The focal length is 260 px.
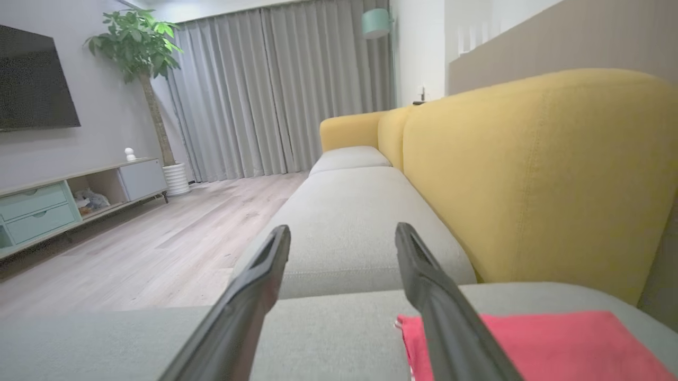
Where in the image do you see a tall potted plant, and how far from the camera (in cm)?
(140, 47), 248.1 cm

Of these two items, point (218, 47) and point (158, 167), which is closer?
point (158, 167)

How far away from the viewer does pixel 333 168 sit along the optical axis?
5.447 feet

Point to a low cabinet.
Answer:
[63,201]

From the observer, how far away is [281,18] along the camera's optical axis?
10.175 feet

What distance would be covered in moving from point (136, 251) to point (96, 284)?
1.227 feet

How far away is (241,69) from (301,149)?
124.2cm

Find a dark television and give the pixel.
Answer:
[34, 80]

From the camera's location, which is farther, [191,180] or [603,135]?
[191,180]

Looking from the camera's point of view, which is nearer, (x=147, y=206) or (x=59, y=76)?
(x=59, y=76)

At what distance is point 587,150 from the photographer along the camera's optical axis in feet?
1.317

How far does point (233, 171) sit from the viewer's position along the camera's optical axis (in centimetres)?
370.6

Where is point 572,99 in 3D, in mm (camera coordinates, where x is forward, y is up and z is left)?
(403, 181, -375)

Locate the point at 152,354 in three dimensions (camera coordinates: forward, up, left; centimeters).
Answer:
(31.9, -18.1, 23.6)

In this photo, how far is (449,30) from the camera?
4.804ft

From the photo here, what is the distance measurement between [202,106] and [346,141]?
2155mm

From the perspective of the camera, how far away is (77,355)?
0.333 metres

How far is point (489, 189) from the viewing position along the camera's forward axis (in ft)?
1.784

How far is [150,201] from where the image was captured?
2894 mm

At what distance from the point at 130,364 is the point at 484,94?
83.8 cm
